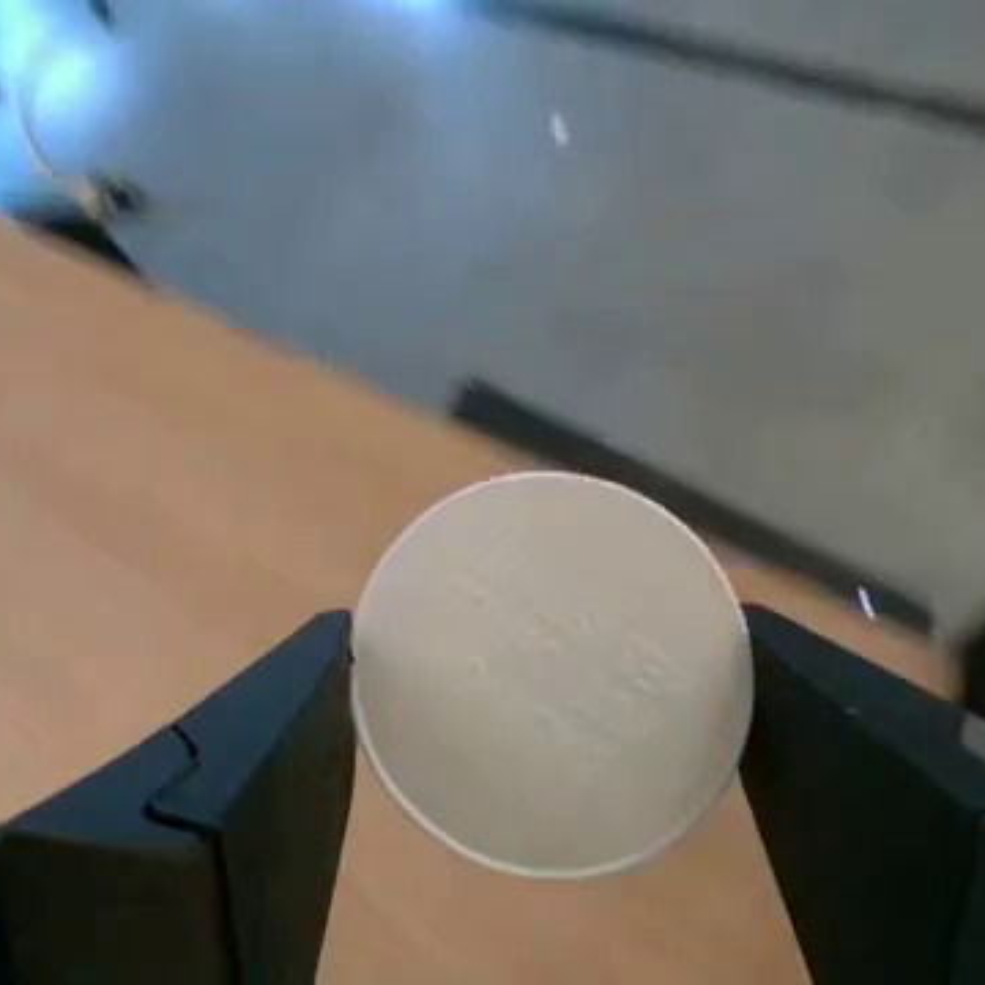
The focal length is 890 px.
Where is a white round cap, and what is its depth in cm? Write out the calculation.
Location: (551, 644)
Opposite edges: (551, 474), (551, 876)
Apparent size = 876 - 474 = 402 px
Physical size ≈ 4.3 cm
Distance from the camera = focal length · physical size / apparent size = 890 · 4.3 / 402 = 9.5 cm
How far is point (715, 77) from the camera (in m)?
1.649
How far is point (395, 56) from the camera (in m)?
1.859
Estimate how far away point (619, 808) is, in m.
0.092
